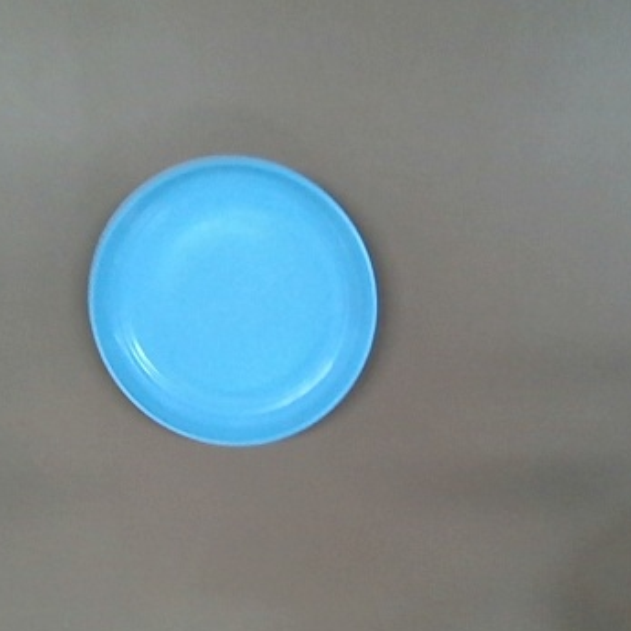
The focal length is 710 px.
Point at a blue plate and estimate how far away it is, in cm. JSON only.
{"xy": [233, 293], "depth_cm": 50.2}
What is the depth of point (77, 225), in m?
0.496
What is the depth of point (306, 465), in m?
0.545
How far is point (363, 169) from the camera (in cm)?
47.8
